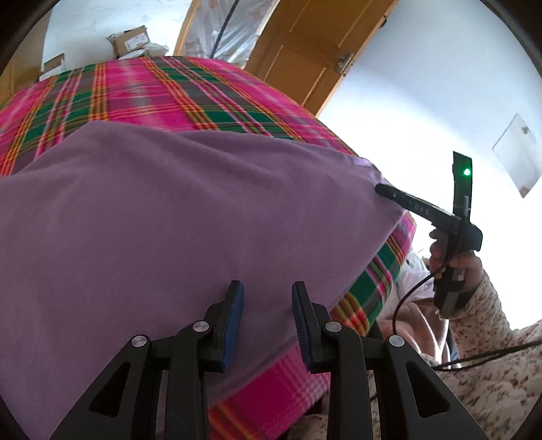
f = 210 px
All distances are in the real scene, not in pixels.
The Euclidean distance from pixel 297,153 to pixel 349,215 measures 10 centimeters.
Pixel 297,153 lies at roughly 24 centimeters from the camera.
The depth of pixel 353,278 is 18 centimeters.
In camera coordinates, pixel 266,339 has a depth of 12 centimeters.
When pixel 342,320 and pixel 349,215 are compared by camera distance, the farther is pixel 349,215.
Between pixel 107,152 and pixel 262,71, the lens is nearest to pixel 107,152.
